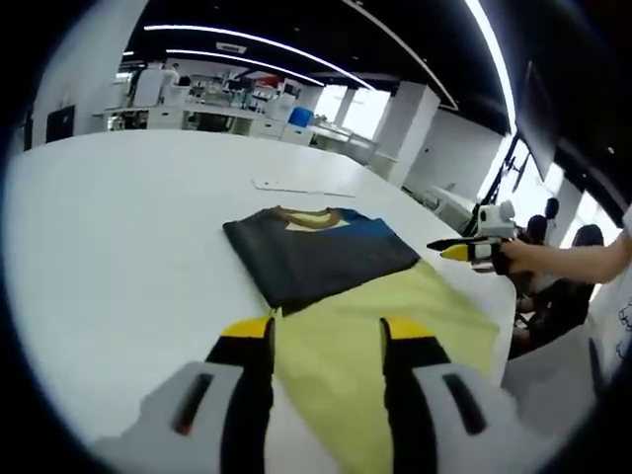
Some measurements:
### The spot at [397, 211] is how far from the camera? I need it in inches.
25.5 in, roughly.

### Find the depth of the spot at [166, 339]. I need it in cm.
Close to 12.3 cm.

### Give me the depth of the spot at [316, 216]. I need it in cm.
The spot at [316, 216] sits about 40.3 cm away.

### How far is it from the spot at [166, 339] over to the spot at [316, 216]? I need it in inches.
They're about 12.9 in apart.

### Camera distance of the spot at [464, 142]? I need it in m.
Maybe 3.824 m.

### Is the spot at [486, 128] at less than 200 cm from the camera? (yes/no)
No.

